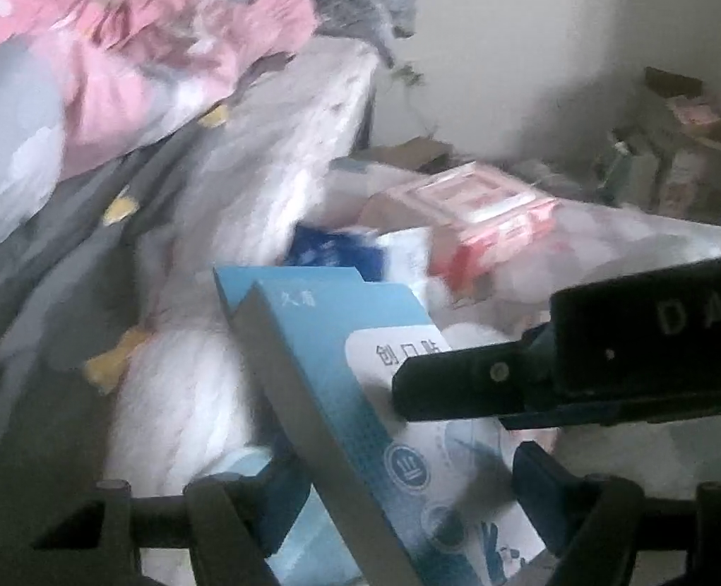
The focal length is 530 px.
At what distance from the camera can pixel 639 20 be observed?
1561 mm

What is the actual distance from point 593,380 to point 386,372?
7.0 centimetres

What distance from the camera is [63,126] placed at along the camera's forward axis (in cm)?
45.7

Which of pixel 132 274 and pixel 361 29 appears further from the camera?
pixel 361 29

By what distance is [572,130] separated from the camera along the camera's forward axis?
6.081 ft

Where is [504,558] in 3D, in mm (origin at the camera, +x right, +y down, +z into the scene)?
(37, 69, 122)

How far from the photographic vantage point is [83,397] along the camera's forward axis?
254 mm

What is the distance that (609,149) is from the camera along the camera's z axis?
5.488 feet

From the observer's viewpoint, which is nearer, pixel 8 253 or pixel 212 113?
pixel 8 253

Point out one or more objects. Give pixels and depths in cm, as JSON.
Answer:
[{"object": "pink quilt", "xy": [77, 46], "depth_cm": 45.1}, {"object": "light blue bandage box", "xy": [338, 399], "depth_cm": 13.3}]

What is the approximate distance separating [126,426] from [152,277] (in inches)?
5.67

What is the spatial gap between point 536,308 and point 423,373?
12.87 inches

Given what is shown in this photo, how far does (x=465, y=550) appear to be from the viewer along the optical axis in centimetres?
11.9

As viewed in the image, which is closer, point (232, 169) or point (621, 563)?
point (621, 563)

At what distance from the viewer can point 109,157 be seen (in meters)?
0.555

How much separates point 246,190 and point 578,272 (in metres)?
0.317

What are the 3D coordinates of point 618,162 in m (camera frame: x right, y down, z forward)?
(0.872, -0.462, 1.617)

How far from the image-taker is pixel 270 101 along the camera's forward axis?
749 millimetres
